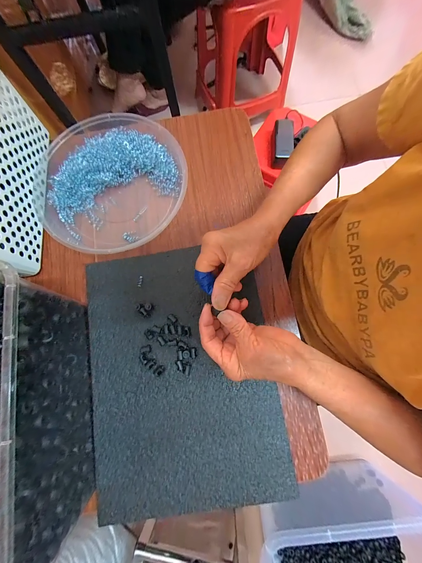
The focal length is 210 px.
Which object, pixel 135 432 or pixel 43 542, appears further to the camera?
pixel 135 432

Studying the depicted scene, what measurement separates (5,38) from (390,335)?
0.941 m

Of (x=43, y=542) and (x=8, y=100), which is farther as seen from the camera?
(x=8, y=100)

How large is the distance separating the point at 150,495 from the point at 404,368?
1.070 feet

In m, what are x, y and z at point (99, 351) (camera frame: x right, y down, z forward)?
(-0.157, 0.099, 0.302)

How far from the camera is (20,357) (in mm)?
196

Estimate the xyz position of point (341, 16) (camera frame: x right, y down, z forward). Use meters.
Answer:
(0.649, -1.322, 1.064)

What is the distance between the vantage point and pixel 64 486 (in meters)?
0.225

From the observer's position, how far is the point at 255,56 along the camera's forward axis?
0.976m

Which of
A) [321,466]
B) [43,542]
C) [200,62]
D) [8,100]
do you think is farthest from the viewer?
[200,62]

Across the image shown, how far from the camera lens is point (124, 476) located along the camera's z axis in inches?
10.52

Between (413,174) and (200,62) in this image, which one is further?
(200,62)

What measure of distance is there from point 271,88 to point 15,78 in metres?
1.156

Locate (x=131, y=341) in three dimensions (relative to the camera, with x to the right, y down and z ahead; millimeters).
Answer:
(-112, 85, 300)

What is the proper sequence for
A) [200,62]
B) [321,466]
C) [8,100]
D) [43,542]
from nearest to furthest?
[43,542] → [321,466] → [8,100] → [200,62]

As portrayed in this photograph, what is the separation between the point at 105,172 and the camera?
1.122 feet

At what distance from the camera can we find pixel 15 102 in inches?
12.15

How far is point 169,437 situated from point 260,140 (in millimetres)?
799

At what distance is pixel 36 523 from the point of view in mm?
182

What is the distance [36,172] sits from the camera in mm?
340

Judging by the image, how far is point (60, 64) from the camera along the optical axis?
1.096m

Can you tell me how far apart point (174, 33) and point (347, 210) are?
131.7cm

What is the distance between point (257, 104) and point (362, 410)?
42.16 inches
